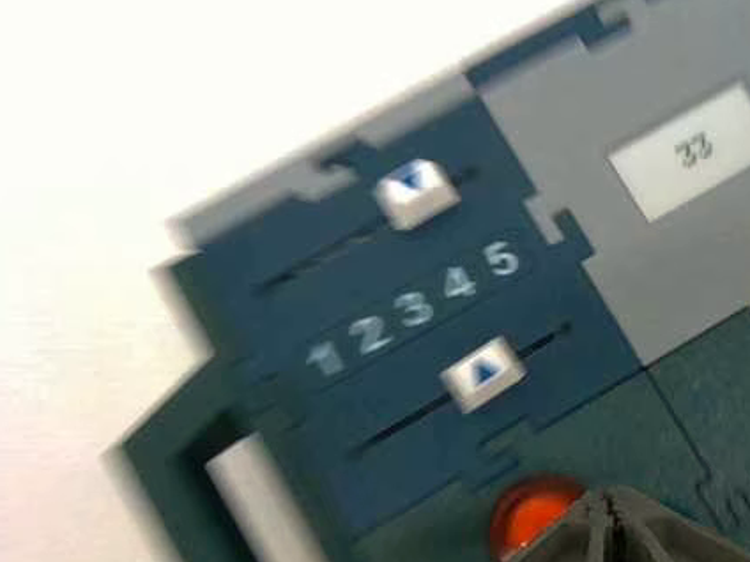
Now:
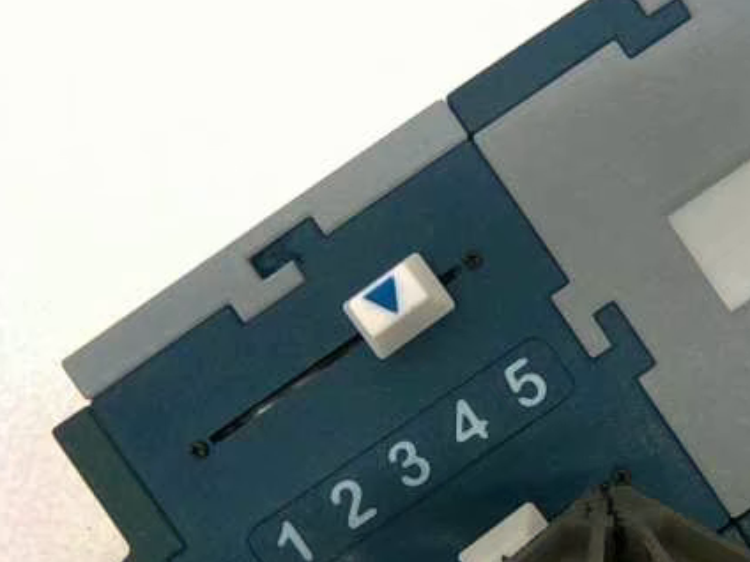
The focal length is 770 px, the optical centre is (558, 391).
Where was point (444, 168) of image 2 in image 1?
[455, 110]
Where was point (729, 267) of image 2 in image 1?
[650, 193]
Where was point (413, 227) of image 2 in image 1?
[431, 148]
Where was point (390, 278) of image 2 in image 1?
[414, 168]
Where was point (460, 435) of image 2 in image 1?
[451, 292]
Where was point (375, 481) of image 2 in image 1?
[388, 319]
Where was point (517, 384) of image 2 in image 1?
[496, 259]
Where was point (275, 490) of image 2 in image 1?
[316, 320]
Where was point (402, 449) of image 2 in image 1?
[408, 299]
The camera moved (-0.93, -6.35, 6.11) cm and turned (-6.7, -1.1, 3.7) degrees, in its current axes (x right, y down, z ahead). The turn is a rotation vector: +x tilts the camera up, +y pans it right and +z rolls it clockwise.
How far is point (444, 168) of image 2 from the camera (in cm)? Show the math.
Same point in image 1: (455, 110)
Lens distortion: small
Corrected for the turn = (455, 110) rotated by (6.7, 1.1, -3.7) degrees = (443, 11)
Parallax in y = 11 - 168 = -157 px
Pixels from centre = 11 - 391 = -380 px
Depth = (focal length * move down - pixels from centre * move ahead) / parallax = (770 * (-6.35) - (-380) * 6.11) / (-157) = (-4889.5 - (-2321.8)) / (-157) = -2567.7 / (-157) = 16.4 cm
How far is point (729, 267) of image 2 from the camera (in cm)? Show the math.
Same point in image 1: (650, 193)
Lens distortion: small
Corrected for the turn = (650, 193) rotated by (6.7, 1.1, -3.7) degrees = (652, 87)
Parallax in y = 87 - 267 = -180 px
Pixels from centre = 87 - 391 = -304 px
Depth = (focal length * move down - pixels from centre * move ahead) / parallax = (770 * (-6.35) - (-304) * 6.11) / (-180) = (-4889.5 - (-1857.44)) / (-180) = -3032.06 / (-180) = 16.8 cm
